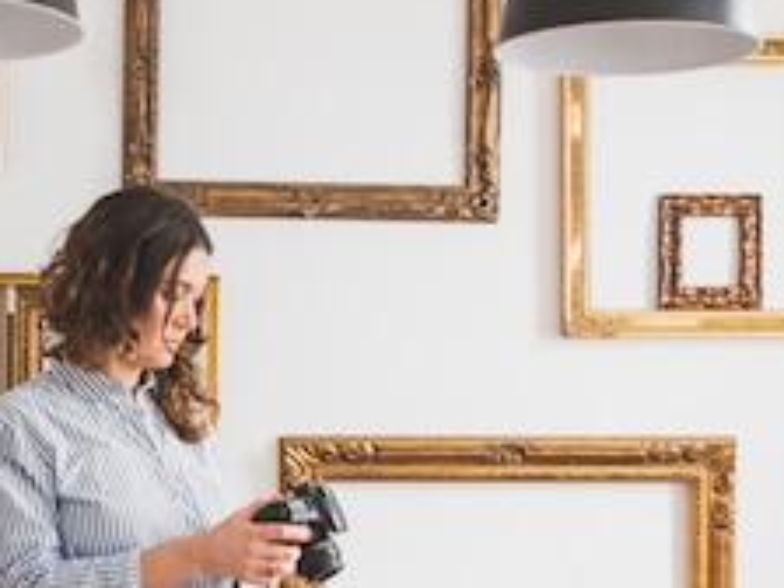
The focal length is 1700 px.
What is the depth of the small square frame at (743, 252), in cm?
327.3
